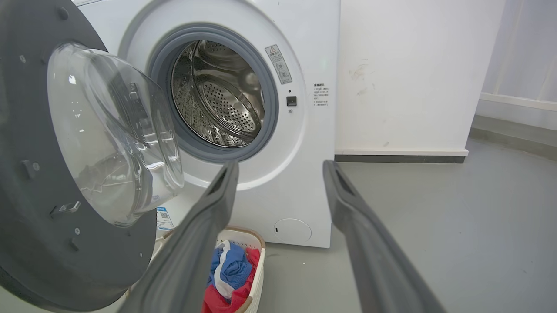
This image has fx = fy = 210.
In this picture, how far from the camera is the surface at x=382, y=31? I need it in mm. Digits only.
866

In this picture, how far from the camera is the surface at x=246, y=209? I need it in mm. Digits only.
643

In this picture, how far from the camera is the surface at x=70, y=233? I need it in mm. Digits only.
194

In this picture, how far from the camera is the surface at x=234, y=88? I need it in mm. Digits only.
882

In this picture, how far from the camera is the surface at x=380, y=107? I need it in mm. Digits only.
1006

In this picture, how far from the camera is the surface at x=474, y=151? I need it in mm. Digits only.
1142

